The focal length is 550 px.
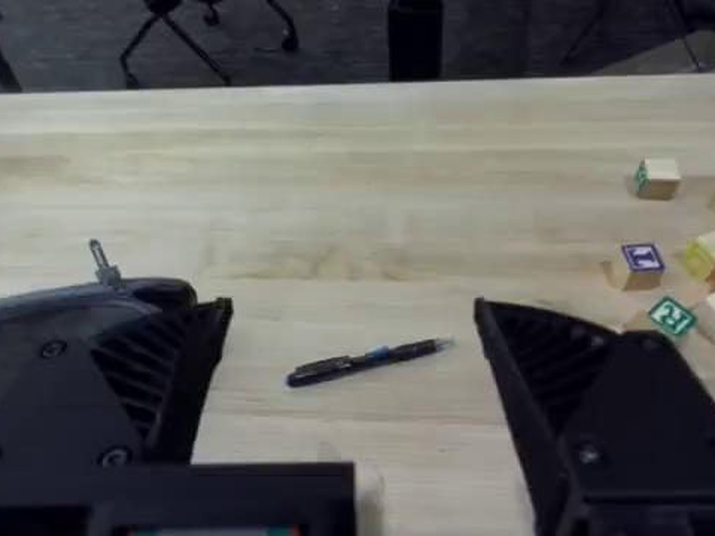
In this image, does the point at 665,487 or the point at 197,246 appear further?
the point at 197,246

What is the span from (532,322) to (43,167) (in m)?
0.674

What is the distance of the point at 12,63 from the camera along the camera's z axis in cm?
246.3

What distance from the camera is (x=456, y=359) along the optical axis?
466 millimetres

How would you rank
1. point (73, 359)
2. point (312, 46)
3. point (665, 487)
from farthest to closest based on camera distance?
1. point (312, 46)
2. point (73, 359)
3. point (665, 487)

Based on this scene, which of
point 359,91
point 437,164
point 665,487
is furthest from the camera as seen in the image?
point 359,91

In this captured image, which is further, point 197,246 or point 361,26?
point 361,26

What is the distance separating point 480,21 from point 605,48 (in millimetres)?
537

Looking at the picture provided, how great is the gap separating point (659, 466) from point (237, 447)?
37.8cm

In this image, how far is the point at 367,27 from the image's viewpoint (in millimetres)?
2439

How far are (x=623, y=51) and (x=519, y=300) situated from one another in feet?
7.028

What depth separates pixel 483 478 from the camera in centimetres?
40.9

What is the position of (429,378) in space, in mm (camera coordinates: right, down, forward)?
(60, 93, 458)

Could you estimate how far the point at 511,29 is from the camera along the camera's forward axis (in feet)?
7.726

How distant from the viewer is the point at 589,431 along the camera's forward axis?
113mm

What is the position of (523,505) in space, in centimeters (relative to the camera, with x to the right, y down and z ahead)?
(11.9, 17.1, 39.6)

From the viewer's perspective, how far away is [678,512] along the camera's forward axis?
0.099 metres

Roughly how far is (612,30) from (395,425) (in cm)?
241.0

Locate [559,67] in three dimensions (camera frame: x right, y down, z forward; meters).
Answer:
(0.800, -0.796, 2.164)

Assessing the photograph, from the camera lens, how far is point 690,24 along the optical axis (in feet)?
7.295

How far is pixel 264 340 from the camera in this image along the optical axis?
0.490m

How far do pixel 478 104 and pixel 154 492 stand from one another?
0.647 m

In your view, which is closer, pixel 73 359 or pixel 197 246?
pixel 73 359
